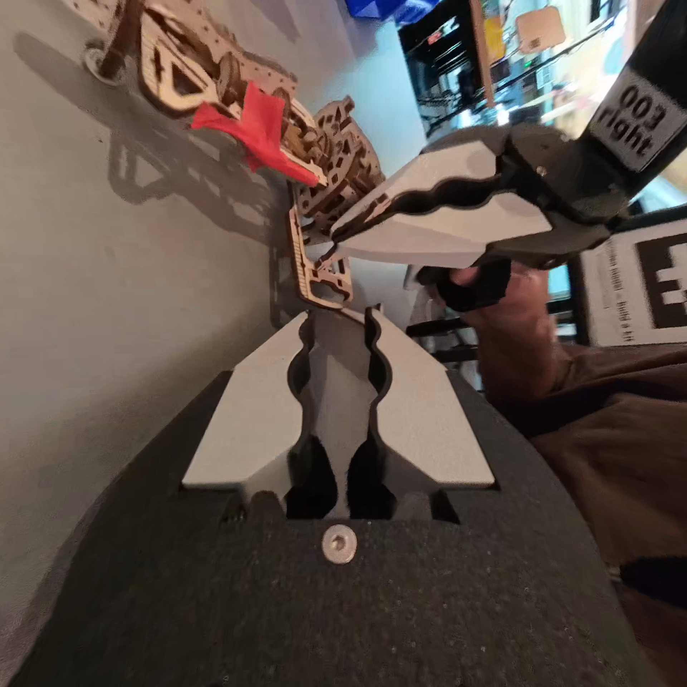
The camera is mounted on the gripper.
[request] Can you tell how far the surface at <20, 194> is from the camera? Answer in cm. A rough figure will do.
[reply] about 7 centimeters
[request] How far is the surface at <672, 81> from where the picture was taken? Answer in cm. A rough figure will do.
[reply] about 12 centimeters
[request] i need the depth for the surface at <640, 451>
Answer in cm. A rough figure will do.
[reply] about 22 centimeters
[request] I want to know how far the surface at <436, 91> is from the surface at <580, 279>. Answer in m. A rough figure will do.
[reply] about 2.85 meters
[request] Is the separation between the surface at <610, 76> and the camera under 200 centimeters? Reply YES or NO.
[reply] NO
